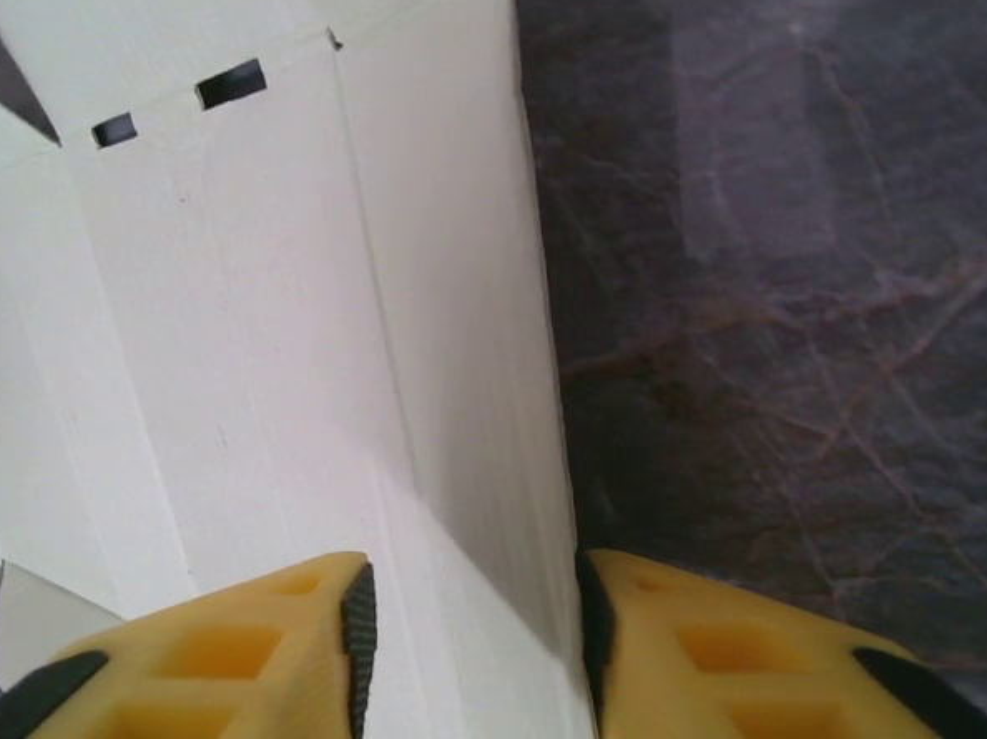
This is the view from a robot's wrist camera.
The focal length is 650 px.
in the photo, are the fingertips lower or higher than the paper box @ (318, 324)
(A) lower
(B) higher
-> A
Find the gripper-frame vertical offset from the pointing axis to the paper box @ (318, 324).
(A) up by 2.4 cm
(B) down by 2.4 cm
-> A
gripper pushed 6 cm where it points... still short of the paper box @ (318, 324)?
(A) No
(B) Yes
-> A
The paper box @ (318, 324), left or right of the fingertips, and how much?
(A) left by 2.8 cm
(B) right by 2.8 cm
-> A
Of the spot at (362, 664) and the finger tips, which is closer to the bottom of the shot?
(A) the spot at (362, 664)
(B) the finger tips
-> A
